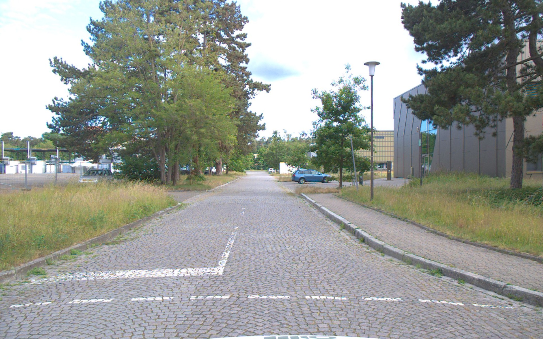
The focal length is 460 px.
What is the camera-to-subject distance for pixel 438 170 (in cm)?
3653

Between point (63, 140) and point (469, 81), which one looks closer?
point (469, 81)

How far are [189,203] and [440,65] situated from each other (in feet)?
45.7

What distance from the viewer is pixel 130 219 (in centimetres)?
1367

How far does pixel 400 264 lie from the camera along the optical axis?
799 cm

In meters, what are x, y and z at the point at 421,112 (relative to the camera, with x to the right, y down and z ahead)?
(6.82, -2.44, 21.42)

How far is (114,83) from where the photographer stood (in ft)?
98.3

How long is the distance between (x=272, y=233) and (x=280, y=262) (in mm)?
3423

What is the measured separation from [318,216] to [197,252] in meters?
8.05

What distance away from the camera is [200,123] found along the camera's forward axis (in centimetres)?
3253

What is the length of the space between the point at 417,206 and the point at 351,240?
13.1 ft

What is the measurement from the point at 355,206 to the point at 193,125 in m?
17.8

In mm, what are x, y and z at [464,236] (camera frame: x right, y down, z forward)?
(3937, 1392, 9516)

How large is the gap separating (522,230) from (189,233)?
23.9ft

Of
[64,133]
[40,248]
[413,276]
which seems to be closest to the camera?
[413,276]

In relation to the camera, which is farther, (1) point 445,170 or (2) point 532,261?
(1) point 445,170

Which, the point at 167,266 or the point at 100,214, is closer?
the point at 167,266

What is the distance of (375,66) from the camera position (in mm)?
18268

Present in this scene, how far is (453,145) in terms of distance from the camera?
41267 mm

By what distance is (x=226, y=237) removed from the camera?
10.3 meters

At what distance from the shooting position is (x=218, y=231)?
11411 millimetres

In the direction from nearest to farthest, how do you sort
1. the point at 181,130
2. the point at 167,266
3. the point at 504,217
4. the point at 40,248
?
the point at 167,266 < the point at 40,248 < the point at 504,217 < the point at 181,130

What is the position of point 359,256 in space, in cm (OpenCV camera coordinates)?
(160, 163, 872)
